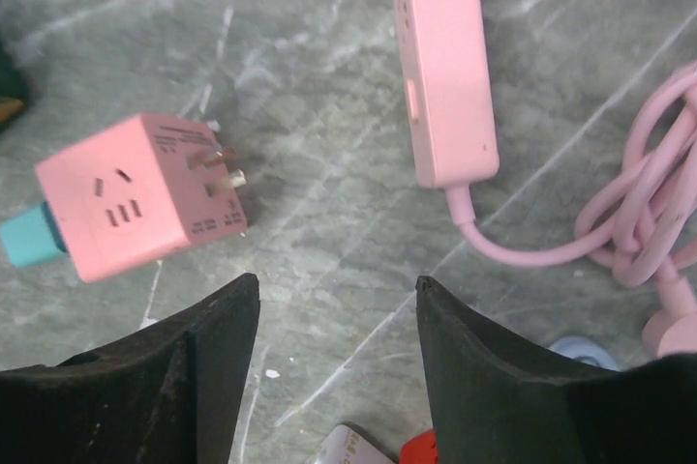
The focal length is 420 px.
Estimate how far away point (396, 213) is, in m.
0.216
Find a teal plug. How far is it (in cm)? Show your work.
Pixel: (29, 232)
Edges: (22, 215), (41, 262)
Apparent size = sqrt((41 - 22)**2 + (262 - 215)**2) = 51 px
Real size ~ 2.4 cm
Depth = focal length * real size / apparent size = 420 * 2.4 / 51 = 19.8 cm
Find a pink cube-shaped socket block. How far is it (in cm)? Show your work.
Pixel: (137, 203)
Edges: (115, 126), (164, 256)
Apparent size = sqrt((164 - 115)**2 + (256 - 126)**2) = 139 px
Real size ~ 5.8 cm
Depth = focal length * real size / apparent size = 420 * 5.8 / 139 = 17.5 cm
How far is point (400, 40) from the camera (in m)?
0.186
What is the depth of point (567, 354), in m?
0.197
